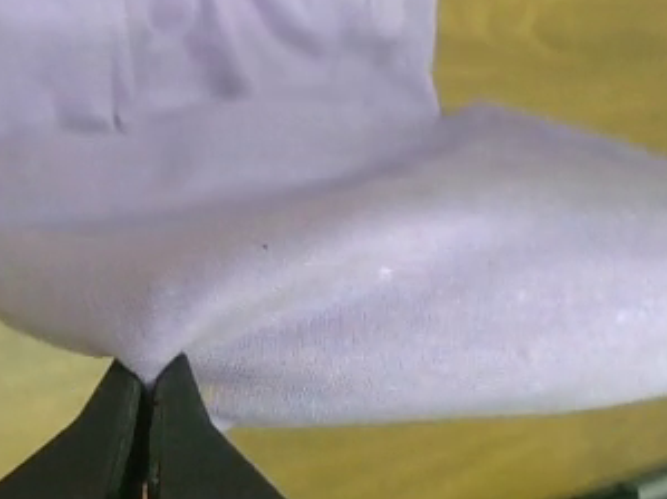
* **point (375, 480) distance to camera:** 42.3 centimetres
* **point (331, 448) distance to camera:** 40.2 centimetres
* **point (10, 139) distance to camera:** 28.1 centimetres
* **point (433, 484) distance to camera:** 44.8 centimetres
